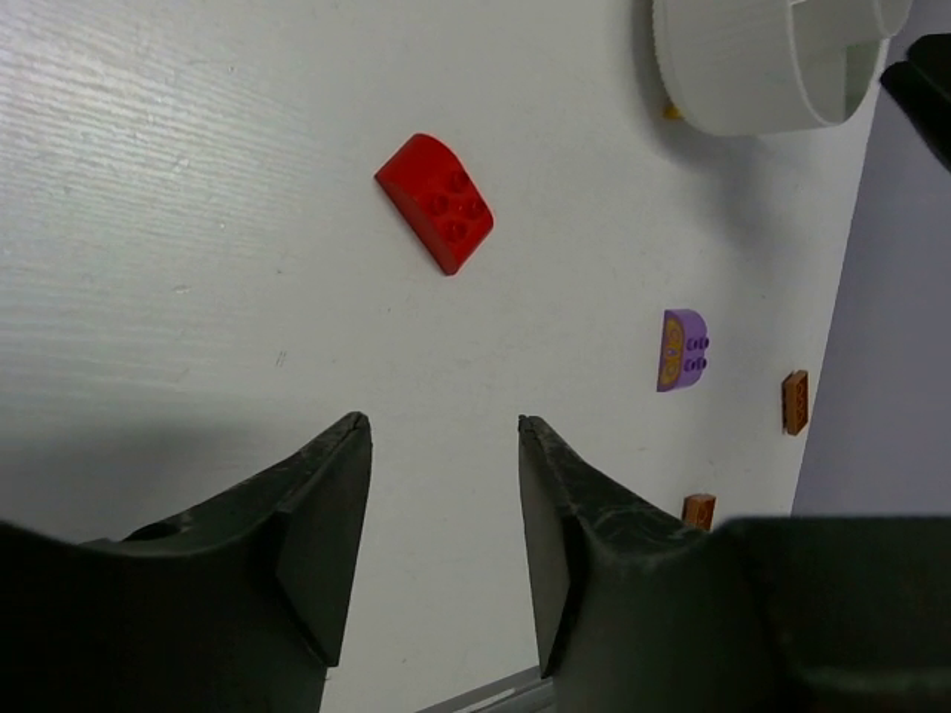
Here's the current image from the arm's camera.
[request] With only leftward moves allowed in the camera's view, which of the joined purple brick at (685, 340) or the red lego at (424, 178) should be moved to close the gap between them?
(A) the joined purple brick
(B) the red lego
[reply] (A) the joined purple brick
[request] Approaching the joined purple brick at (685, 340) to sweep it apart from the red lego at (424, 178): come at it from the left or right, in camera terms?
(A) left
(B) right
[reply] (A) left
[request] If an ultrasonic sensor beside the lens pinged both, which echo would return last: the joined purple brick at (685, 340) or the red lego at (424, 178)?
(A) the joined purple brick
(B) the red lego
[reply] (A) the joined purple brick
